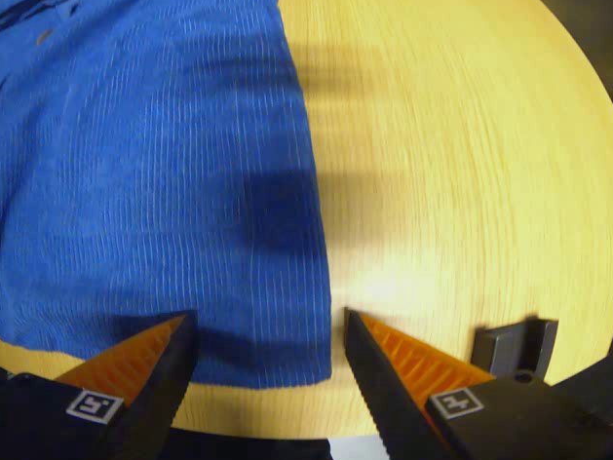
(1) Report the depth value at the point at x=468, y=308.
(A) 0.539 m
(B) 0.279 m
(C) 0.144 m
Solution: C
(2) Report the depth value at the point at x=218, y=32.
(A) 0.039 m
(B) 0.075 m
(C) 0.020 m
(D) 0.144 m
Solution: D
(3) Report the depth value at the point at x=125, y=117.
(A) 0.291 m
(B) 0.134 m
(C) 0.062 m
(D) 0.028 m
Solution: B
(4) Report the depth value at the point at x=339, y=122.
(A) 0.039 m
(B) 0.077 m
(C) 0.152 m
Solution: C
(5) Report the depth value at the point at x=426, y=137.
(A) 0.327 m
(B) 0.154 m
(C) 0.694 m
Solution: B
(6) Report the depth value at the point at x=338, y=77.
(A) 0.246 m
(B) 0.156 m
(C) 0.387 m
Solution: B
